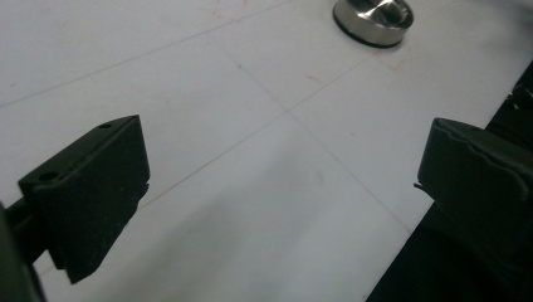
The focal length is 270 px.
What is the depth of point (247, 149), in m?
0.164
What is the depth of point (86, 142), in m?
0.066
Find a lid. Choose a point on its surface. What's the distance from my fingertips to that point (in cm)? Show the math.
Where the fingertips would meet: at (278, 139), depth: about 10.8 cm
Lid: at (373, 19), depth: about 23.9 cm
Forward = object depth - fingertip depth = 23.9 - 10.8 = 13.1 cm
Right of the fingertips: about 9.0 cm
Down from the fingertips: about -11.1 cm
Total distance = sqrt(forward^2 + right^2 + down^2) = sqrt(13.1^2 + 9.0^2 + (-11.1)^2) = 19.4 cm
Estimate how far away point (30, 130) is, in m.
0.141
